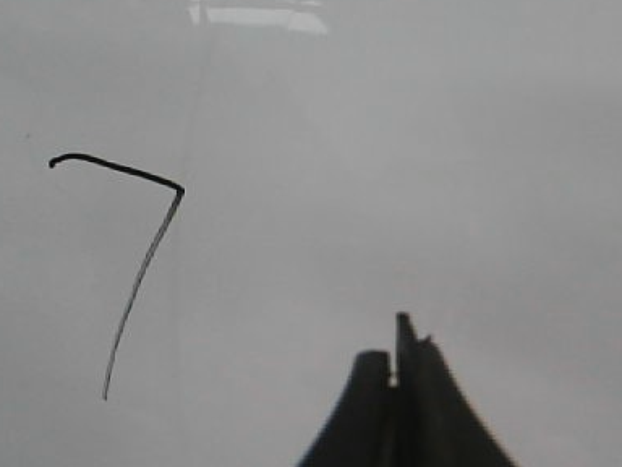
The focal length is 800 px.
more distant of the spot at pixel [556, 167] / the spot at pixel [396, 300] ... the spot at pixel [396, 300]
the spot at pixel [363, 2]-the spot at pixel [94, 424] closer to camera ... the spot at pixel [363, 2]
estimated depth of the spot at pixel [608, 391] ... 32.2 centimetres
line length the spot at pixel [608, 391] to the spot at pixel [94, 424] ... 28.4 centimetres
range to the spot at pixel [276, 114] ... 37.8 centimetres
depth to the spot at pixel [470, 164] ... 33.2 centimetres
